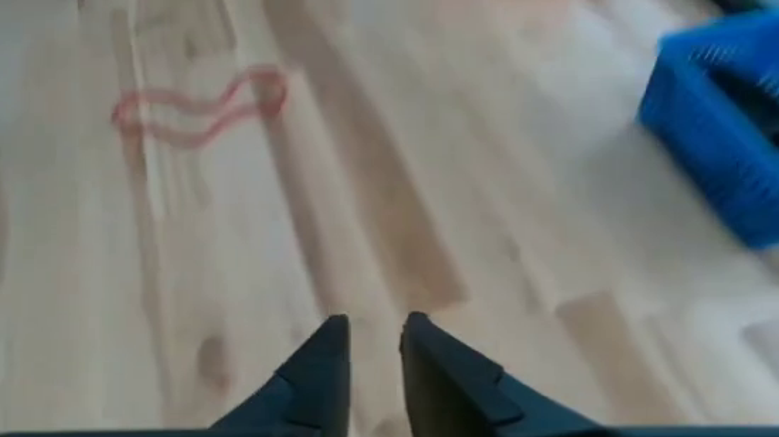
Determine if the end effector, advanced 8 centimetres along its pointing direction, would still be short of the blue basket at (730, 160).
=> yes
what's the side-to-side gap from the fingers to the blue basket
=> The side offset from the fingertips to the blue basket works out to 22.4 centimetres to the right.
